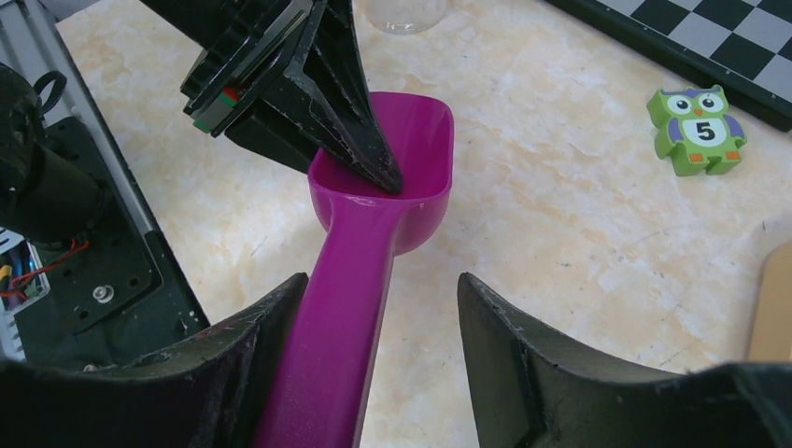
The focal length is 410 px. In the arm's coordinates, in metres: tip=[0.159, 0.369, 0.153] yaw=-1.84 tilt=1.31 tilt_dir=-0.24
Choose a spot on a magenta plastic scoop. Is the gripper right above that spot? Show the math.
Magenta plastic scoop: pixel (377, 224)
Spot straight below the gripper: (385, 282)
Error right in the image ~ -0.001 m
Error up in the image ~ 0.014 m
Image right, in the arm's axes = (cos(yaw), sin(yaw)) = (cos(-1.84), sin(-1.84)) = (-0.266, -0.964)
Image up, in the arm's axes = (-sin(yaw), cos(yaw)) = (0.964, -0.266)
Move = error right * image right + error up * image up = -0.001 * (-0.266, -0.964) + 0.014 * (0.964, -0.266) = (0.014, -0.003) m
New position = tip + move = (0.159, 0.369) + (0.014, -0.003) = (0.173, 0.366) m
Length of the move = sqrt(0.014**2 + (-0.003)**2) = 0.014 m
Lined up (within 0.02 m)? 0.014 < 0.02, so yes
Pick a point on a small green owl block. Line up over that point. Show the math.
Small green owl block: pixel (700, 139)
Spot straight below the gripper: (385, 282)
Error right in the image ~ 0.219 m
Error up in the image ~ 0.138 m
Image right, in the arm's axes = (cos(yaw), sin(yaw)) = (cos(-1.84), sin(-1.84)) = (-0.266, -0.964)
Image up, in the arm's axes = (-sin(yaw), cos(yaw)) = (0.964, -0.266)
Move = error right * image right + error up * image up = 0.219 * (-0.266, -0.964) + 0.138 * (0.964, -0.266) = (0.075, -0.248) m
New position = tip + move = (0.159, 0.369) + (0.075, -0.248) = (0.234, 0.121) m
Length of the move = sqrt(0.075**2 + (-0.248)**2) = 0.259 m
Lined up already (within 0.02 m)? 0.259 >= 0.02, so no
